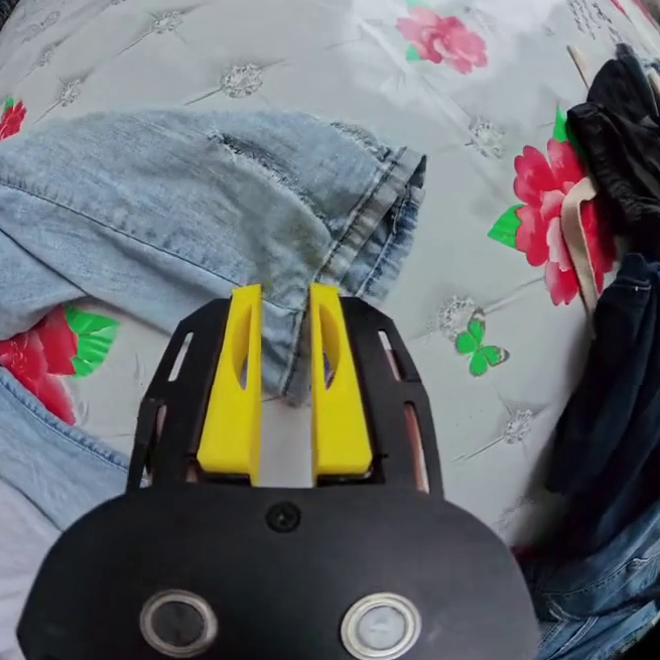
1. I want to know how far point (452, 307) is from point (91, 299).
[1] 30 centimetres
[2] 63 centimetres
1
2. What's the z-distance of point (99, 72) from the camera?
[1] 63 centimetres
[2] 7 centimetres
[3] 15 centimetres
[4] 30 centimetres
3
3. Estimate how far from the lens point (452, 307) is.
[1] 33 centimetres
[2] 21 centimetres
[3] 13 centimetres
2
4. Out of point (504, 178) and point (250, 83), which one is the farther away?
[1] point (504, 178)
[2] point (250, 83)
1
5. What is the direct line distance between point (99, 72) and point (473, 340)?
[1] 45 centimetres
[2] 23 centimetres
[3] 177 centimetres
[4] 89 centimetres
1
6. What distance separates point (473, 340) from the camera?
[1] 114 centimetres
[2] 37 centimetres
[3] 21 centimetres
[4] 65 centimetres
3
7. 11 centimetres: is point (91, 299) farther than that from the camera?
[1] Yes
[2] No
1
